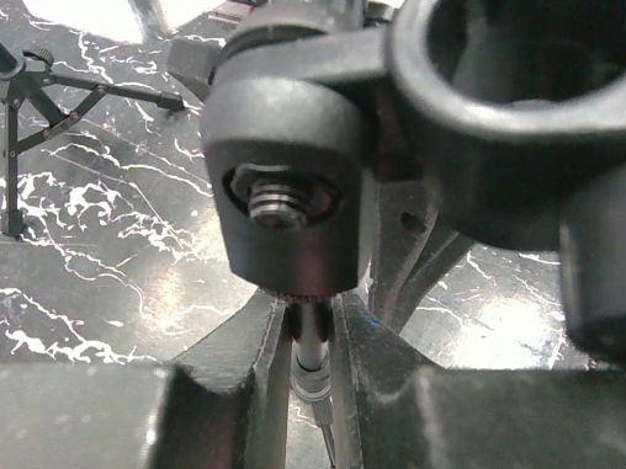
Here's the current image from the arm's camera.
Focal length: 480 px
- Let me know the depth of the spot at (178, 435). Report lengths in centimetres.
- 4.2 centimeters
- Which one is more in the foreground, the spot at (484, 16) or the spot at (94, 12)?
- the spot at (484, 16)
- camera to the spot at (219, 159) distance pls
Report lengths in centimetres.
- 6.3 centimeters
- What is the true 3D distance from the spot at (178, 435) to the spot at (219, 159) in centimetres?
- 3.4 centimeters
- Am I right that the spot at (425, 334) is closer to the camera than the spot at (359, 361), or not? Reply YES or NO.
- NO
